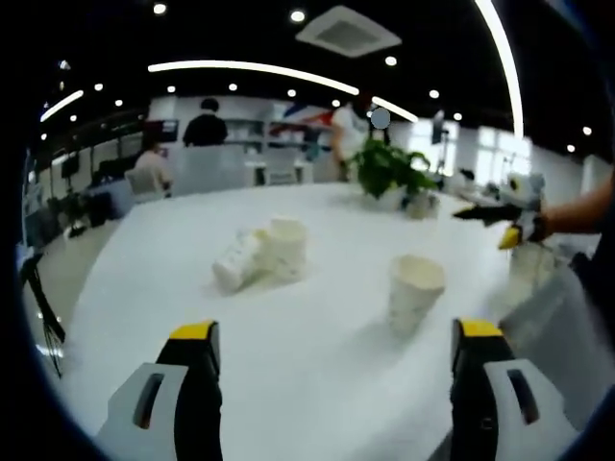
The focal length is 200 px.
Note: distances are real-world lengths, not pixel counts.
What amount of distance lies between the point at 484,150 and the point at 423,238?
537.2 cm

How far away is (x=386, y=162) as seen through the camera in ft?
2.347

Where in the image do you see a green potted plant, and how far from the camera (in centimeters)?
[386, 171], 74.1 centimeters

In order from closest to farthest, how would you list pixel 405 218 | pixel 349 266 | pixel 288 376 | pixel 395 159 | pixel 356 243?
pixel 288 376, pixel 349 266, pixel 356 243, pixel 395 159, pixel 405 218

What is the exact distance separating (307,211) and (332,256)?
12.82 inches

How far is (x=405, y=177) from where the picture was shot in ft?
2.482

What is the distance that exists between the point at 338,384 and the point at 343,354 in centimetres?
4.3

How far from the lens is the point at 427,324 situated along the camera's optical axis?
26.5cm

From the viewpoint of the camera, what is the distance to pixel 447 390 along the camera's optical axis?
155 mm

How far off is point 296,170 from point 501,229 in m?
2.835

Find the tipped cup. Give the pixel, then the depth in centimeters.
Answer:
(236, 261), 29.0 centimeters

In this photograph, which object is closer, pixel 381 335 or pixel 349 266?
pixel 381 335

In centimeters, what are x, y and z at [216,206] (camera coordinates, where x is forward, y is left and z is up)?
(71.5, 43.7, 11.4)

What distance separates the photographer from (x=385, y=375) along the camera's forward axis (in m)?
0.188

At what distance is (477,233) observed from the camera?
2.357 ft

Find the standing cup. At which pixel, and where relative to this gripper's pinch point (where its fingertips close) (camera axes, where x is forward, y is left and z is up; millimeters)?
[287, 248], offset (188, 59, 32)

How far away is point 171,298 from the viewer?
0.248 m

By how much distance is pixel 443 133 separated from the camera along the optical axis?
1705mm

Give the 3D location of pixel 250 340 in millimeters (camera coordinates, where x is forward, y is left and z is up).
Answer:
(218, 96, -130)

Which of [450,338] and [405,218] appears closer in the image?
[450,338]

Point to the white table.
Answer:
(144, 288)
